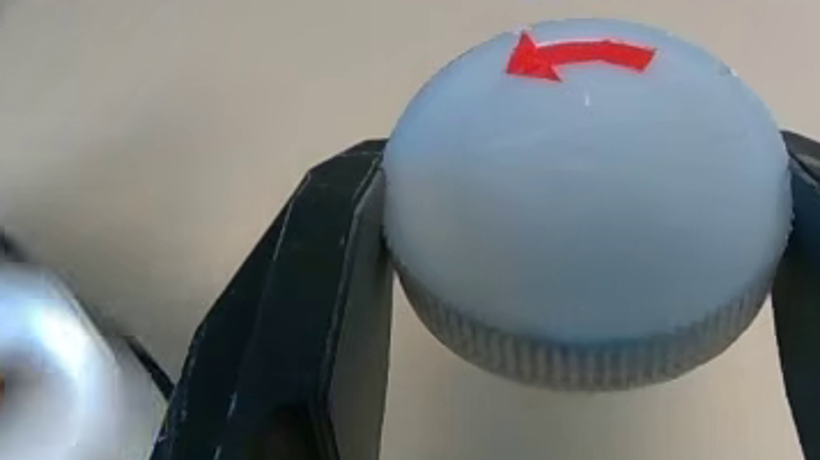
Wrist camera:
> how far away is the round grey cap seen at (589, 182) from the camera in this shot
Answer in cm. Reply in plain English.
Along the camera's viewing axis, the round grey cap seen at (589, 182) is 10.9 cm out.
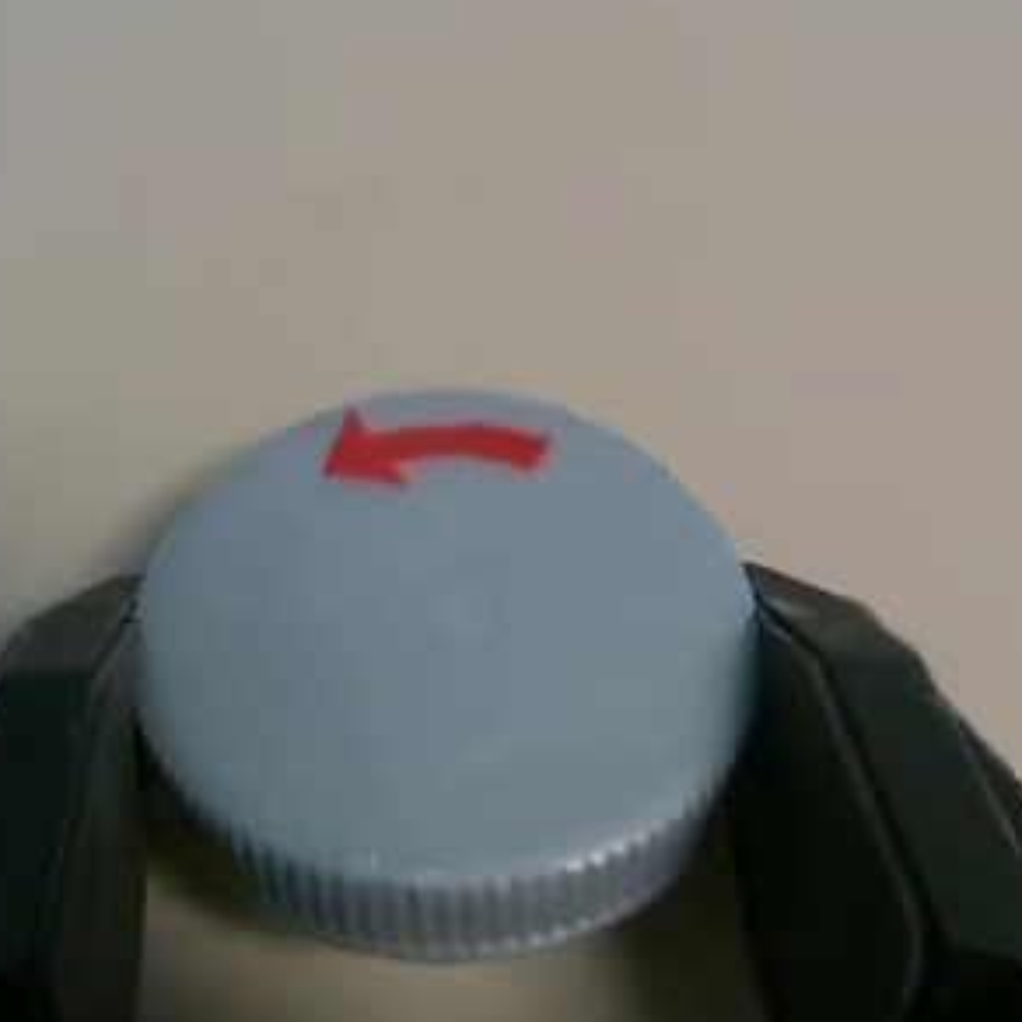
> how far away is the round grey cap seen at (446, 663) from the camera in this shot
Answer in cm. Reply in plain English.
Along the camera's viewing axis, the round grey cap seen at (446, 663) is 10.9 cm out.
